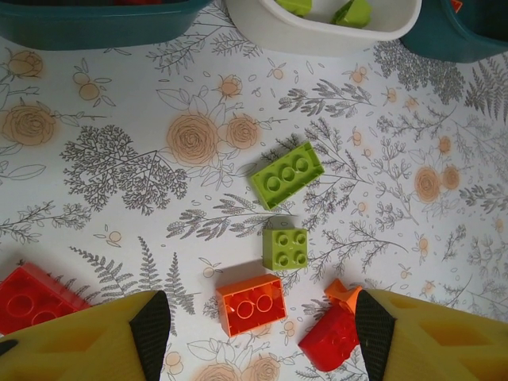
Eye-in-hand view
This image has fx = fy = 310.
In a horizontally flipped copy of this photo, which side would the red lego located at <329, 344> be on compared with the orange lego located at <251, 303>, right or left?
left
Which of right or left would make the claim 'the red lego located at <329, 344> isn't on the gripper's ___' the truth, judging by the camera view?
left
